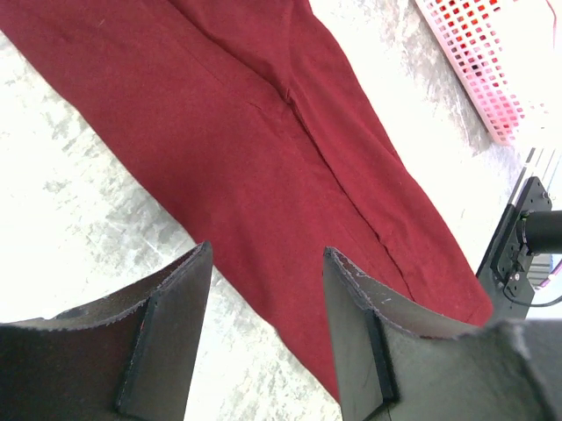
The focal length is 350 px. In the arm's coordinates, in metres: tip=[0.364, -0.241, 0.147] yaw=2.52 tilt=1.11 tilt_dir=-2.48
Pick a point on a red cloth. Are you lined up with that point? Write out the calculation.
Red cloth: at (231, 104)
Spot straight below the gripper: (186, 257)
Offset right in the picture ~ 0.028 m
Offset up in the picture ~ 0.128 m
Picture right, in the arm's axes = (cos(yaw), sin(yaw)) = (cos(2.52), sin(2.52)) = (-0.813, 0.582)
Picture up, in the arm's axes = (-sin(yaw), cos(yaw)) = (-0.582, -0.813)
Move = offset right * picture right + offset up * picture up = 0.028 * (-0.813, 0.582) + 0.128 * (-0.582, -0.813) = (-0.097, -0.088) m
Target = tip + move = (0.364, -0.241) + (-0.097, -0.088) = (0.267, -0.329) m
Length of the move = sqrt((-0.097)**2 + (-0.088)**2) = 0.131 m
Lined up (within 0.02 m)? 0.131 >= 0.02, so no
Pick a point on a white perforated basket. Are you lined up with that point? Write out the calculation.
White perforated basket: at (498, 43)
Spot straight below the gripper: (186, 257)
Offset right in the picture ~ 0.334 m
Offset up in the picture ~ 0.259 m
Picture right, in the arm's axes = (cos(yaw), sin(yaw)) = (cos(2.52), sin(2.52)) = (-0.813, 0.582)
Picture up, in the arm's axes = (-sin(yaw), cos(yaw)) = (-0.582, -0.813)
Move = offset right * picture right + offset up * picture up = 0.334 * (-0.813, 0.582) + 0.259 * (-0.582, -0.813) = (-0.422, -0.016) m
Target = tip + move = (0.364, -0.241) + (-0.422, -0.016) = (-0.058, -0.257) m
Length of the move = sqrt((-0.422)**2 + (-0.016)**2) = 0.422 m
Lined up (within 0.02 m)? 0.422 >= 0.02, so no
